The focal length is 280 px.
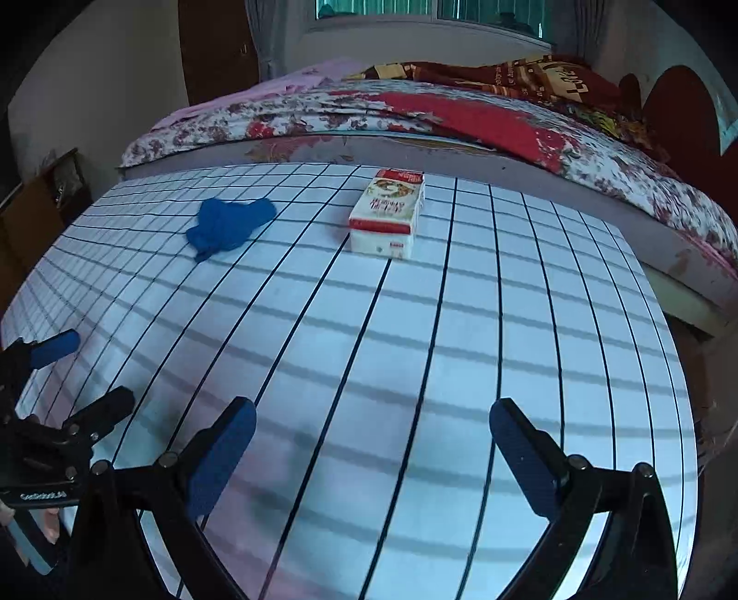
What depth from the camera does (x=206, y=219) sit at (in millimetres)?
217

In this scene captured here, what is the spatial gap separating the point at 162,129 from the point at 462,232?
813 mm

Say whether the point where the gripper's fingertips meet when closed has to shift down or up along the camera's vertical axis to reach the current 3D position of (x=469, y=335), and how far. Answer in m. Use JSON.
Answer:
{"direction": "up", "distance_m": 0.025}

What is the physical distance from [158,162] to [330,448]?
762 mm

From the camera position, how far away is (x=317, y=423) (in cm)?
14.5

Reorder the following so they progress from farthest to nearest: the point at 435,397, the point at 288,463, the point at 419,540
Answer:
the point at 435,397
the point at 288,463
the point at 419,540

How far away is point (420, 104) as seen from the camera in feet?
1.17

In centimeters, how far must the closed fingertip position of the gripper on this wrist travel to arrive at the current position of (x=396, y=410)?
2.7

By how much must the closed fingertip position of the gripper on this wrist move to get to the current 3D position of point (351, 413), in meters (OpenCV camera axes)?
(-0.011, 0.016, 0.019)

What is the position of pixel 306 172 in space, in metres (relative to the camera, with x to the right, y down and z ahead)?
(-0.090, -0.203, 0.355)

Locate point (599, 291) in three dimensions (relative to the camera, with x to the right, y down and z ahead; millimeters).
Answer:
(212, -24, 199)

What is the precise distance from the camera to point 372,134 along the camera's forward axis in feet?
1.22

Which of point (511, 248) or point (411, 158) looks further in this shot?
point (411, 158)

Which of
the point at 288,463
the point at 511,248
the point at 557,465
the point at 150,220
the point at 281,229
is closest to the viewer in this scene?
the point at 557,465

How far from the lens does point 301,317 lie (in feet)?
0.63

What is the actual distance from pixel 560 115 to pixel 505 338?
101.0 centimetres

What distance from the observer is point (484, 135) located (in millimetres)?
328

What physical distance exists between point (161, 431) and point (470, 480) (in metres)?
0.19

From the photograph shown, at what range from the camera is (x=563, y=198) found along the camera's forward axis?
0.34 m

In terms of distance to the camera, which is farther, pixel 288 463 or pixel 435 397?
pixel 435 397

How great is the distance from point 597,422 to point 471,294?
13.0 centimetres

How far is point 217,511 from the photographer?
0.359 ft

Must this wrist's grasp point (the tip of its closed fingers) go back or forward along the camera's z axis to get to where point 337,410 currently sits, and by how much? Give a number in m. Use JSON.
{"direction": "forward", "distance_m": 0.021}

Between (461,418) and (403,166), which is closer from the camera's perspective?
(461,418)

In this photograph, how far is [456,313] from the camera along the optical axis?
19.0 cm

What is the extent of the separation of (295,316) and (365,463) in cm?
10.9

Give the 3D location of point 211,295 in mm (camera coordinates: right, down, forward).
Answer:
(-133, -18, 210)
